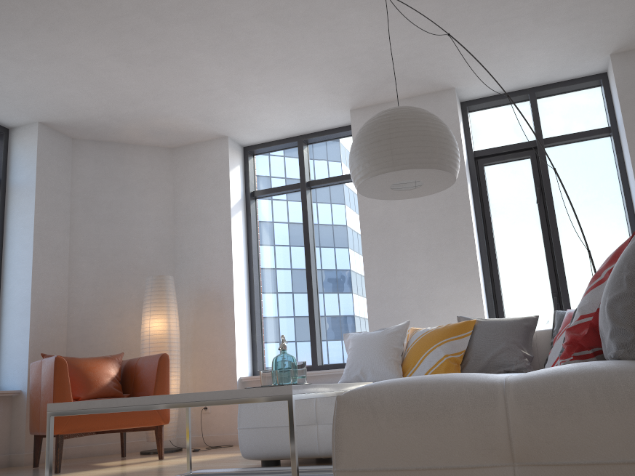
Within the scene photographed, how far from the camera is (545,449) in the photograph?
137 centimetres

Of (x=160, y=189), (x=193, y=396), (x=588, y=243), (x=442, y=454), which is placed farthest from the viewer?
(x=160, y=189)

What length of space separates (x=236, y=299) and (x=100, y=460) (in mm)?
1829

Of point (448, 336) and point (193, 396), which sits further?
point (448, 336)

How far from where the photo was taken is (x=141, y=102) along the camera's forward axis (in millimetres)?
5694

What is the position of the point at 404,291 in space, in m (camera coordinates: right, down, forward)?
(0.76, 0.47, 5.61)

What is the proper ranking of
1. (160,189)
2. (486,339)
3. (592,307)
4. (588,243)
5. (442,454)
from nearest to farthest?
(442,454)
(592,307)
(486,339)
(588,243)
(160,189)

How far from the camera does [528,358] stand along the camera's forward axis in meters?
4.09

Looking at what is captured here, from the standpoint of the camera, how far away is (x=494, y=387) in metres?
1.46

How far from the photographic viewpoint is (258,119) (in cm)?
621

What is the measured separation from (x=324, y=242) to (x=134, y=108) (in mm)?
2198

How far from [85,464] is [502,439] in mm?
4371

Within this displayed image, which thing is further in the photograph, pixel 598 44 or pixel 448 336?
pixel 598 44

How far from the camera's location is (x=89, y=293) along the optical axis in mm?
6067

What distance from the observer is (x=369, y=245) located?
19.0 feet

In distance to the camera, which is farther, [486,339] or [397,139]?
[486,339]

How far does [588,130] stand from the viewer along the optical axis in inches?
225

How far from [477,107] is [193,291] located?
10.7 feet

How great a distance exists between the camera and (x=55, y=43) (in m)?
4.68

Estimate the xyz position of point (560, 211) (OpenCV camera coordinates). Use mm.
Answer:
(2166, -234, 5737)

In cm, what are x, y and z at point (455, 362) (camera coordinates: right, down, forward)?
(89, 80, 414)

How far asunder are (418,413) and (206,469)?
2910mm

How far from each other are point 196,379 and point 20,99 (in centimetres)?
295
